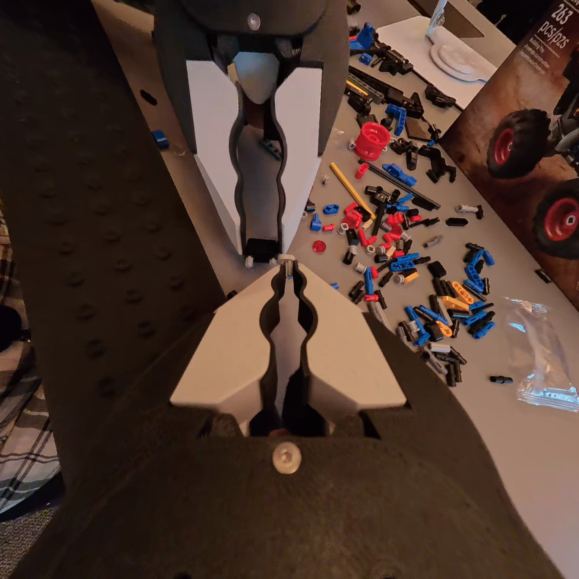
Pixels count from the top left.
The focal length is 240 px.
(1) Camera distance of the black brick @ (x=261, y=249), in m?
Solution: That's 0.167 metres.
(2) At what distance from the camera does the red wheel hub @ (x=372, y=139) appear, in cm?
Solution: I'd estimate 25.0 centimetres.
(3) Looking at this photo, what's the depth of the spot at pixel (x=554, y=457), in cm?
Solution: It's roughly 17.6 centimetres from the lens.
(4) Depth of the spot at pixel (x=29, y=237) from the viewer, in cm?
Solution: The camera is 14.1 centimetres from the spot at pixel (x=29, y=237).
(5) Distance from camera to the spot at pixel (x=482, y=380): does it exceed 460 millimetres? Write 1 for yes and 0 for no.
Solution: 0
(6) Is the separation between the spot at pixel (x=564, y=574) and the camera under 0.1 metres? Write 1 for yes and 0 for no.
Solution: 0
